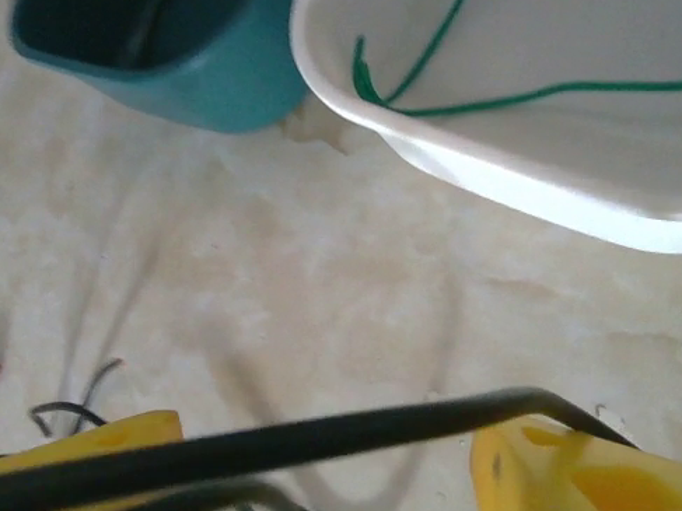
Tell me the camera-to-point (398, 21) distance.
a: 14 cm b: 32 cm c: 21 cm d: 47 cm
c

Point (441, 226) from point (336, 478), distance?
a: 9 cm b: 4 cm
a

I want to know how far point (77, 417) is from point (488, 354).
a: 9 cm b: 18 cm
b

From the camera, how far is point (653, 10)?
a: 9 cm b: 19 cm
b

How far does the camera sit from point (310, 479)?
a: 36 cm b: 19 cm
b

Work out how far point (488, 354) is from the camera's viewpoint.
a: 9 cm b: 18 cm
b

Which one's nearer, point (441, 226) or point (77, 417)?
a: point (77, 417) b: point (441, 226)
b

